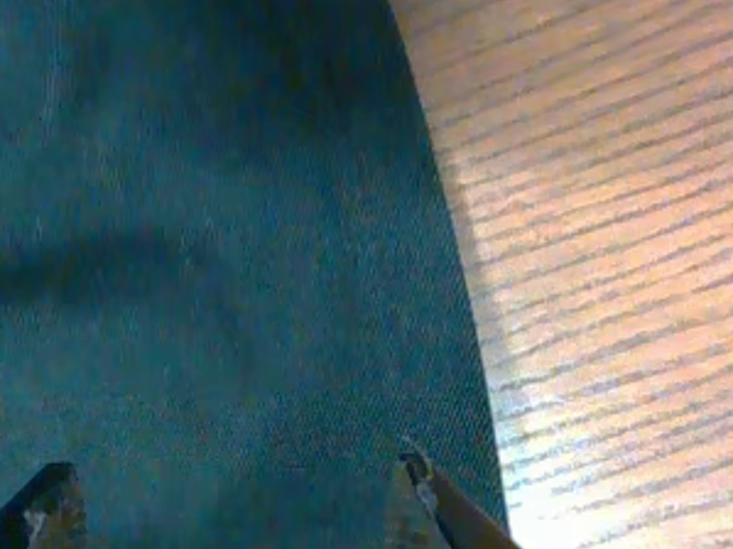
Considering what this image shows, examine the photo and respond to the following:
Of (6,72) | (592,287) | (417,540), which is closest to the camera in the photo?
(417,540)

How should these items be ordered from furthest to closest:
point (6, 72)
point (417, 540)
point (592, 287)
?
point (592, 287)
point (6, 72)
point (417, 540)

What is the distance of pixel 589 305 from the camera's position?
0.165m

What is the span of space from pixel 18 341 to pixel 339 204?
0.230ft

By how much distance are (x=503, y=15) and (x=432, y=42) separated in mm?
13

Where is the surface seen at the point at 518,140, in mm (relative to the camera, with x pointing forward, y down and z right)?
(155, -25, 28)

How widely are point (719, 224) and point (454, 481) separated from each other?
0.235 ft

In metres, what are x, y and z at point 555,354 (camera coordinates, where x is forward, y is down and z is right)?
(0.167, 0.015, 0.036)

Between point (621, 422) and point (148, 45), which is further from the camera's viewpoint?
point (621, 422)

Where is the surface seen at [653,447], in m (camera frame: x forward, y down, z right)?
(0.174, 0.034, 0.057)

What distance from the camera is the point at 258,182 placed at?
0.489 ft

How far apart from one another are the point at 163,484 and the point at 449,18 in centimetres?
11.0

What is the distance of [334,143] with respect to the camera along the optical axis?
15.1cm

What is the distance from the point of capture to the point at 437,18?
0.483ft

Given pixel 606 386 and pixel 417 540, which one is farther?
pixel 606 386

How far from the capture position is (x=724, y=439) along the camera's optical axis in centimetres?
17.4

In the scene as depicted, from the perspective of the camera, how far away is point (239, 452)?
16.6cm

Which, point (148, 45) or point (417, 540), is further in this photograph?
point (148, 45)

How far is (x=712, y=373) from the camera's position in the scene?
17.0 centimetres

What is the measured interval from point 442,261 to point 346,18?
50mm

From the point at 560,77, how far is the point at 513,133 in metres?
0.013

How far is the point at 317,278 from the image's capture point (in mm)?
157

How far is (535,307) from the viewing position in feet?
0.538
